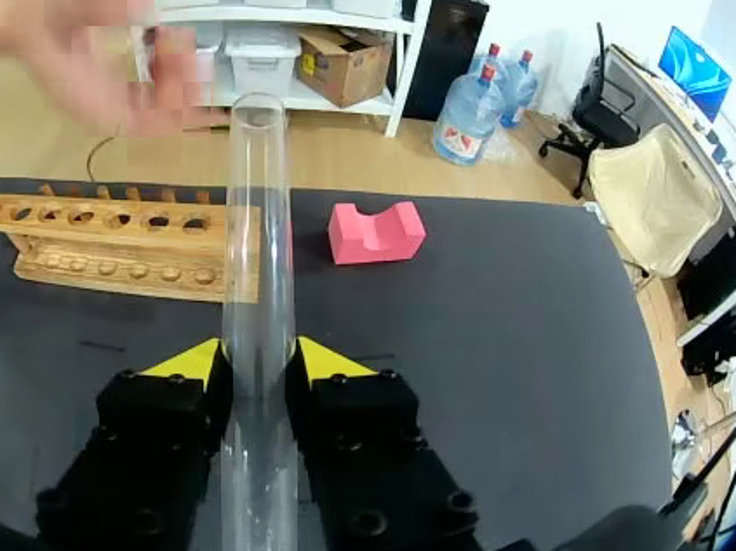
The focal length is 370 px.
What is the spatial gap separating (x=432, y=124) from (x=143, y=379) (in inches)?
77.83

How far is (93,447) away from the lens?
0.190ft

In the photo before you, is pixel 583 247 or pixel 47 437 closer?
pixel 47 437

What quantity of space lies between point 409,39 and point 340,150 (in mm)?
583

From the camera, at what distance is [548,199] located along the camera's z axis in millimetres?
1753

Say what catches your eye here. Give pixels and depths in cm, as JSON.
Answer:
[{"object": "test tube", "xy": [256, 205], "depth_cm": 11.1}]

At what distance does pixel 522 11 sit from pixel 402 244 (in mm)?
2071

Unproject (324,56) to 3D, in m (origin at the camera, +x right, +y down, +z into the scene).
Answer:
(-0.140, -0.884, 1.301)

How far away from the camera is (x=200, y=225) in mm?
232

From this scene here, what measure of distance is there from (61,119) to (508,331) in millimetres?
2082

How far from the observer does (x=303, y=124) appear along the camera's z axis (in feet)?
5.217

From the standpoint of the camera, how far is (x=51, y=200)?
199 mm

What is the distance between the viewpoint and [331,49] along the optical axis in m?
1.215

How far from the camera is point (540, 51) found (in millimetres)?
1822

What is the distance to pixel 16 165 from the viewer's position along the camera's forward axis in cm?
106.7

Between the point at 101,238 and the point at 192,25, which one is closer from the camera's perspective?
the point at 101,238

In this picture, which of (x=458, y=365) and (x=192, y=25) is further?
(x=192, y=25)

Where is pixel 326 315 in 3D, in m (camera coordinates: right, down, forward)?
(-0.035, 0.034, 0.313)
